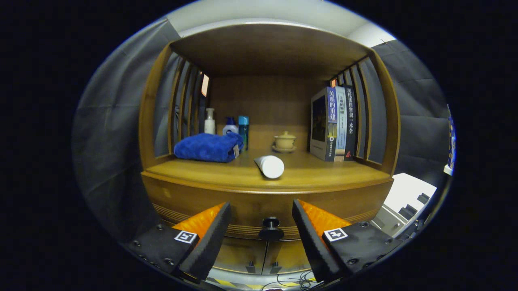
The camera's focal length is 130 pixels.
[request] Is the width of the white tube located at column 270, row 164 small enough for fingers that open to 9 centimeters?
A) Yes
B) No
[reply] A
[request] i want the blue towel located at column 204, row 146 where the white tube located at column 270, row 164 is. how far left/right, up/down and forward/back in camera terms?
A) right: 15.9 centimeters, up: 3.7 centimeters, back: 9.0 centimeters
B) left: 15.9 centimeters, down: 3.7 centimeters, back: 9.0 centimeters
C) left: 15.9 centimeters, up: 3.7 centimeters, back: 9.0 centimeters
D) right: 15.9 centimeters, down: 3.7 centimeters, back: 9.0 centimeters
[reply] D
